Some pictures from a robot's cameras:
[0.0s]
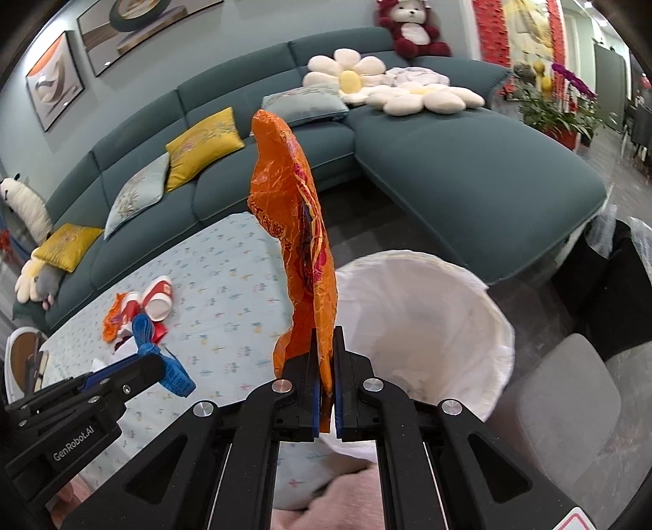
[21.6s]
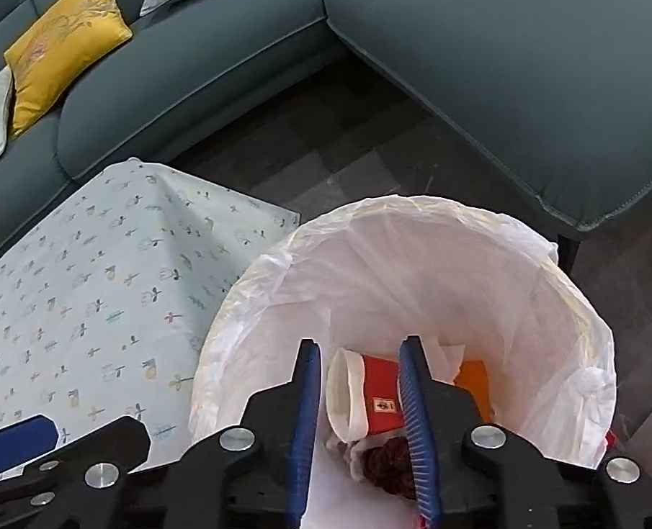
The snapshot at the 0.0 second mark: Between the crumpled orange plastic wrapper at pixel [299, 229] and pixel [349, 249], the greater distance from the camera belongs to pixel [349, 249].
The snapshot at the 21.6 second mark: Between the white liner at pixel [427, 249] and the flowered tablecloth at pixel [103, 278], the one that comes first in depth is the white liner.
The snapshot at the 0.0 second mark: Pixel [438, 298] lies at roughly 0.34 m from the camera.
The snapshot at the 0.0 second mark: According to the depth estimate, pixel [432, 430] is 0.06 m from the camera.
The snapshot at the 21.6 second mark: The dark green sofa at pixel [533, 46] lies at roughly 0.45 m from the camera.
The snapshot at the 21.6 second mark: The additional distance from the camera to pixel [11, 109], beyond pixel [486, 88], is 0.52 m.
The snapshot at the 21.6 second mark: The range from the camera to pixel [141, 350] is 0.35 m.
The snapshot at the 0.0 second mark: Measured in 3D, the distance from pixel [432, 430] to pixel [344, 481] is 0.18 m.
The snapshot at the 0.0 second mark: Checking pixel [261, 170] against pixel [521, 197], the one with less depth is pixel [261, 170].
